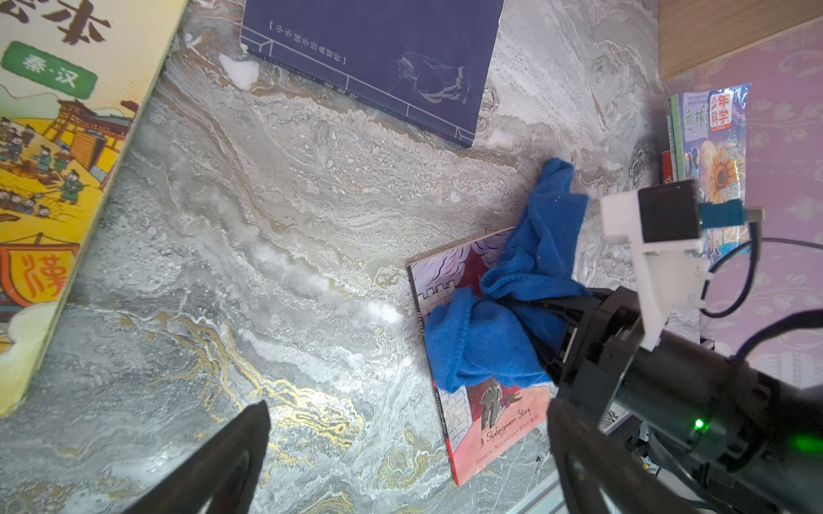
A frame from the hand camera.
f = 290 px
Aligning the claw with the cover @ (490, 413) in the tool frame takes 3.2 inches right and 6.9 inches down.
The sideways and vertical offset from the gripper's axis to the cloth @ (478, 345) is 2.2 inches right and 2.9 inches down.
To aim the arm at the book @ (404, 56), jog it 0.1 inches left and 4.5 inches up.
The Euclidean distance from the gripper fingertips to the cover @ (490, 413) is 9.0 inches.
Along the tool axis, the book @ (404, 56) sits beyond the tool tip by 8.0 inches.
